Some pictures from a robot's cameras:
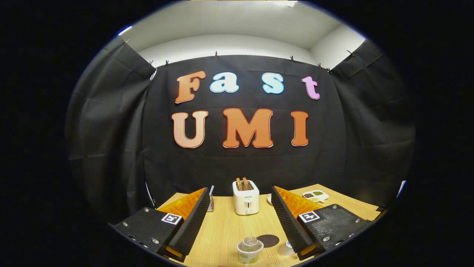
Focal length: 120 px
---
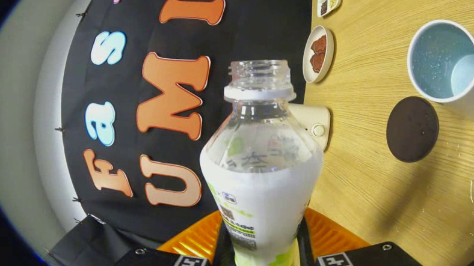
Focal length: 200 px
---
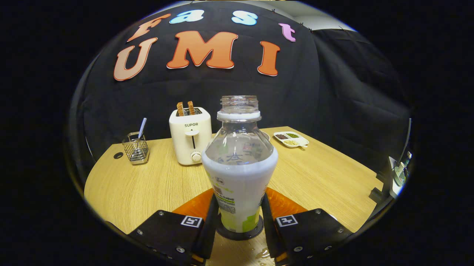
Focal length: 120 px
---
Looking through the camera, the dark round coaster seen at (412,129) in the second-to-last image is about 0.179 meters away.
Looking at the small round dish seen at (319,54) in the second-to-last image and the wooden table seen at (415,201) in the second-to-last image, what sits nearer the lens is the wooden table.
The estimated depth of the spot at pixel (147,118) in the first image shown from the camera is 0.705 meters.
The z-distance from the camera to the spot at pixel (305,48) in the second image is 0.623 meters.
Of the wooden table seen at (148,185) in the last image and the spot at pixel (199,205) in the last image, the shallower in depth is the spot at pixel (199,205) in the last image.
